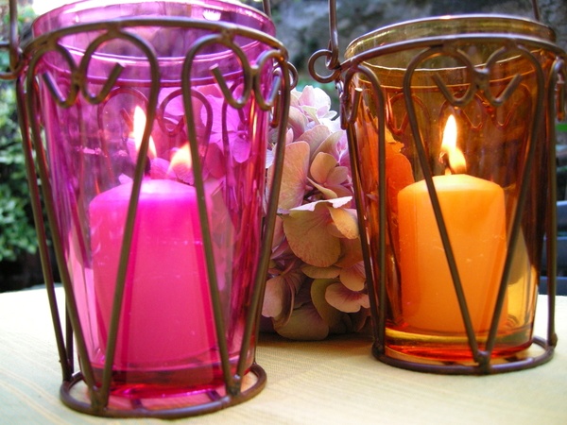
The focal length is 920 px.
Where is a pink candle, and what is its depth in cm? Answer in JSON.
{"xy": [153, 274], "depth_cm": 32.3}
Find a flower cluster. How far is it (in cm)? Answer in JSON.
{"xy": [315, 229], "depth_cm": 41.3}
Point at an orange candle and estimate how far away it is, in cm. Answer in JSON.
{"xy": [466, 244], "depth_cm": 36.2}
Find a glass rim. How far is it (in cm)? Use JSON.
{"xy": [449, 30], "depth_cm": 36.3}
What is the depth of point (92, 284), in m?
0.33
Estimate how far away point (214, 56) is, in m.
0.35
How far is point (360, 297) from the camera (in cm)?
41.8
